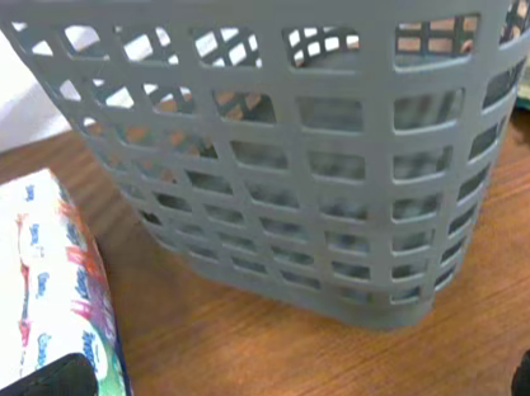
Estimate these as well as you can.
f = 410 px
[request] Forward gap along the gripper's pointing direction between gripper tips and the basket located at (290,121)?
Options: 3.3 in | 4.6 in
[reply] 3.3 in
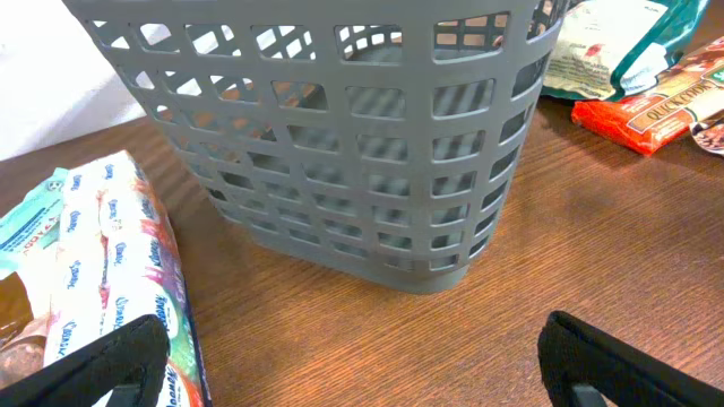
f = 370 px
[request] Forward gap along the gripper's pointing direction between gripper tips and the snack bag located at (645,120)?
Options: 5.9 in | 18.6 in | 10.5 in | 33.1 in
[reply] 10.5 in
